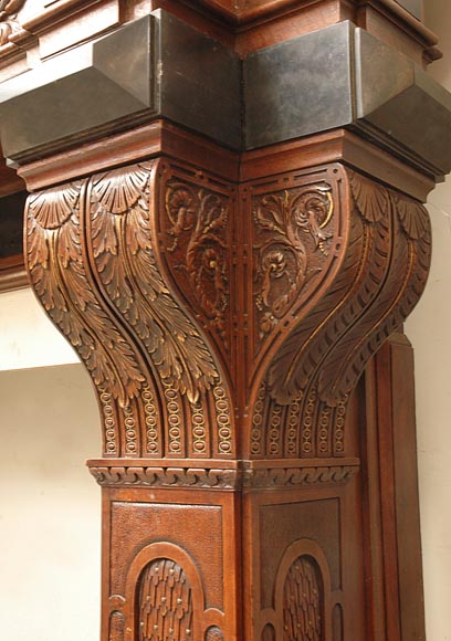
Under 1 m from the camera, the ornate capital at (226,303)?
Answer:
no
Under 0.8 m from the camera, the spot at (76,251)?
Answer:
no
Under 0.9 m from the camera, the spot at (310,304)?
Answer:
no
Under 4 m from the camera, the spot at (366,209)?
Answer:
yes
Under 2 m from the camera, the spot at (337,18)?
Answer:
yes
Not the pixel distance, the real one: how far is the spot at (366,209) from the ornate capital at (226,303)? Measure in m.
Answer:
0.22 m
